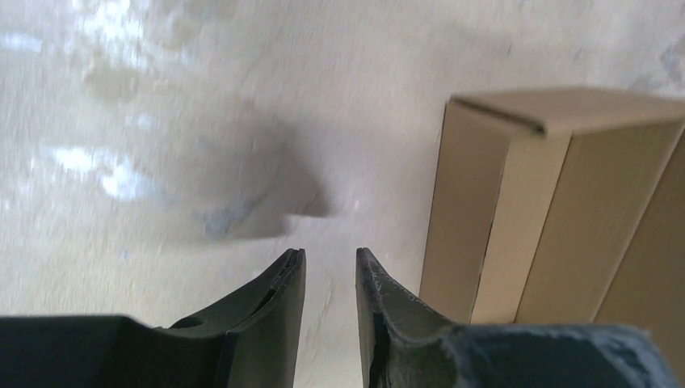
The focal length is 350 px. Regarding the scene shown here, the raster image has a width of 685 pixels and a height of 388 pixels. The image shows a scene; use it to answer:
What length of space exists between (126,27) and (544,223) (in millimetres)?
243

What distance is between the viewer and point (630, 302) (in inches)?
7.01

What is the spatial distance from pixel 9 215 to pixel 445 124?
17.2cm

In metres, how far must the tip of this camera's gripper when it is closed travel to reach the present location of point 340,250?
0.029

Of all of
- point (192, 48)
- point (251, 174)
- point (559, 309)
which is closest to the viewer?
point (192, 48)

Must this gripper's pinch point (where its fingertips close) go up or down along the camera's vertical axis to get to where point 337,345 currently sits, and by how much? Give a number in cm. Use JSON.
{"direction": "down", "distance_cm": 6.4}

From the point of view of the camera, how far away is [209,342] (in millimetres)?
44

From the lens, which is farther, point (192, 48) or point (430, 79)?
point (430, 79)

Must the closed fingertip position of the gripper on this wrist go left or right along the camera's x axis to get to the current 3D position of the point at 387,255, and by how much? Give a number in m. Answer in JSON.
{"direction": "right", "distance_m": 0.029}

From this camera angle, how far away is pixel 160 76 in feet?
0.380

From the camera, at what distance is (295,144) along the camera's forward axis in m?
0.143

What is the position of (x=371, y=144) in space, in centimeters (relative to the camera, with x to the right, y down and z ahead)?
(1.1, -2.4, 15.6)

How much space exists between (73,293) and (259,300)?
0.101m

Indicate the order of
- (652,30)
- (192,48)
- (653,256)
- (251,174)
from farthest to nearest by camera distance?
(652,30) > (653,256) > (251,174) > (192,48)

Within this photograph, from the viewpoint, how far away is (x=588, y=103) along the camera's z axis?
15.2cm

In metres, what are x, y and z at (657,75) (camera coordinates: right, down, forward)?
(0.185, -0.073, 0.206)

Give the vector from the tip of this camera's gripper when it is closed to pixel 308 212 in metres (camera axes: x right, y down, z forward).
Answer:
(-0.010, -0.018, 0.012)

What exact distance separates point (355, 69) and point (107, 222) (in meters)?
0.112

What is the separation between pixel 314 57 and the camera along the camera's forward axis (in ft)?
0.430

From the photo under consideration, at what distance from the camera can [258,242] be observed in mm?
157

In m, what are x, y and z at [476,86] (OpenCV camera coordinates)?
(0.061, -0.052, 0.163)

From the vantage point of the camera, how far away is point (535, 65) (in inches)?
6.69

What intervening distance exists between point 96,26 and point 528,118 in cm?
14.4

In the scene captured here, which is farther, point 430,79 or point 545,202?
point 545,202

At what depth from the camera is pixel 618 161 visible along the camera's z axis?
6.86 inches

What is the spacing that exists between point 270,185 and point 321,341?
10.5 centimetres

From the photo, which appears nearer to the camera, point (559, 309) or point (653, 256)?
point (653, 256)
